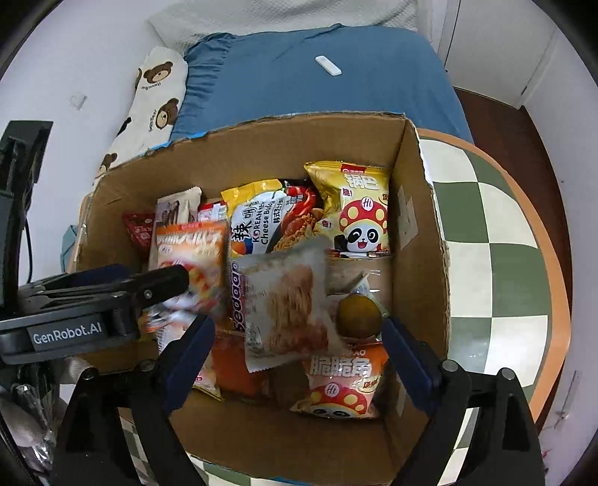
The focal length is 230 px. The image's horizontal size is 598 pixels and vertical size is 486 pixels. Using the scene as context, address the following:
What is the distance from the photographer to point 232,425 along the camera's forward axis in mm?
153

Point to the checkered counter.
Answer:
(497, 232)

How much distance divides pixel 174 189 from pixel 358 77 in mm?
800

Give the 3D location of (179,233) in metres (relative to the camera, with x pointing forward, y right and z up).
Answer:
(0.206, -0.116, 0.020)

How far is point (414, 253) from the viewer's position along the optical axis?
14.8 cm

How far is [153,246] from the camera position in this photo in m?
0.231

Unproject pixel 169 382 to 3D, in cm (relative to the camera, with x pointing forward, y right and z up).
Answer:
(6.2, -4.4, -4.5)

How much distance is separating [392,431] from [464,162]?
0.287m

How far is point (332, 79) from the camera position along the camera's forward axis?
67.1cm

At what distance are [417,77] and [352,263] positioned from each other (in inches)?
34.67

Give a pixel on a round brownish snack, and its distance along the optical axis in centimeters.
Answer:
(358, 313), 17.4 centimeters

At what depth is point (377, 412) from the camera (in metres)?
0.156

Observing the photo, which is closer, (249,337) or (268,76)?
(249,337)

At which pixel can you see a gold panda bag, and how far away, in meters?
(360, 209), 0.172 meters

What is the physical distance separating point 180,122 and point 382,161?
0.939m

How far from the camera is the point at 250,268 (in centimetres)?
18.5

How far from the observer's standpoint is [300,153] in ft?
0.592

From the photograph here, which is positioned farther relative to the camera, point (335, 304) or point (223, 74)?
point (223, 74)

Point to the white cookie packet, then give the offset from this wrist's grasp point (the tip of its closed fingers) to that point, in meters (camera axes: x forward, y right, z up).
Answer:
(288, 303), offset (0.039, -0.008, 0.000)

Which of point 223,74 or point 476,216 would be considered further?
point 223,74

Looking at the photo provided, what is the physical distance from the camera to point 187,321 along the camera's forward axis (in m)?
0.177
